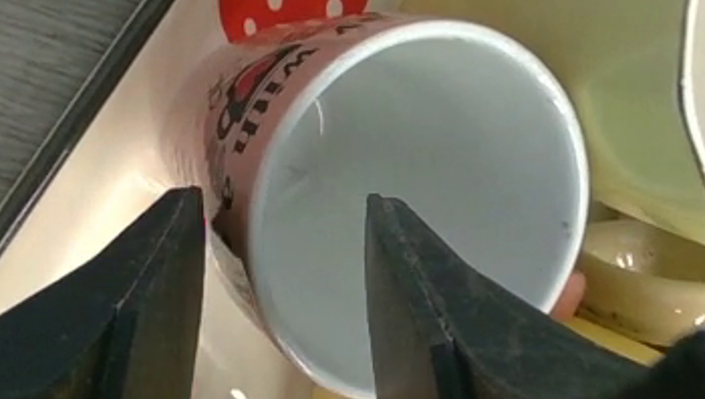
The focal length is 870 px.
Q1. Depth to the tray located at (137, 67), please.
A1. 201 millimeters

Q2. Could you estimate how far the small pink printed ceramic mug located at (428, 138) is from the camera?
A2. 185 millimeters

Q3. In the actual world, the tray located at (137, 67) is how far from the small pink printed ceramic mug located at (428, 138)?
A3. 71 millimeters

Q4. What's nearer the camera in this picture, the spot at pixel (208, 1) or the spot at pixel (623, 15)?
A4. the spot at pixel (623, 15)

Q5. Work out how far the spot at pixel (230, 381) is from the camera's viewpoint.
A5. 240 millimeters

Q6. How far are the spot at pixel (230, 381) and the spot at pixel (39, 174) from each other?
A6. 80 millimeters

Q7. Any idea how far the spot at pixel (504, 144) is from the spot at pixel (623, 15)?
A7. 33 millimeters

